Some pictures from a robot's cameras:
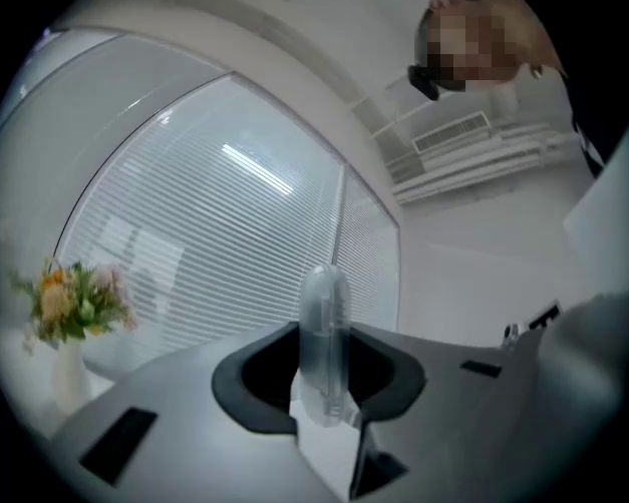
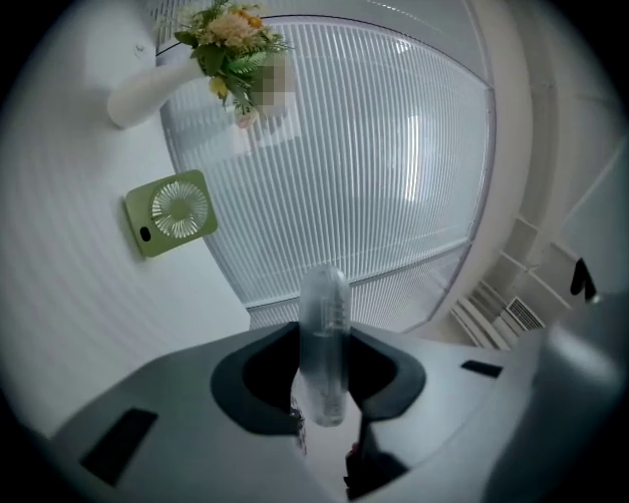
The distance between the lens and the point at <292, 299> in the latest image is 28.6 inches.
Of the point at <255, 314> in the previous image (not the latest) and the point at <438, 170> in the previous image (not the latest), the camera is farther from the point at <438, 170> in the previous image (not the latest).
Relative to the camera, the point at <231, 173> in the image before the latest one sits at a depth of 20.4 inches.
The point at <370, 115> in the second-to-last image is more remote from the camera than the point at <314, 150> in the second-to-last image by 24.1 inches.
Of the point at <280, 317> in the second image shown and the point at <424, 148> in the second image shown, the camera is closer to the point at <424, 148> in the second image shown.
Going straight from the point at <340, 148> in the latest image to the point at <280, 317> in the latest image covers 32.8 inches.
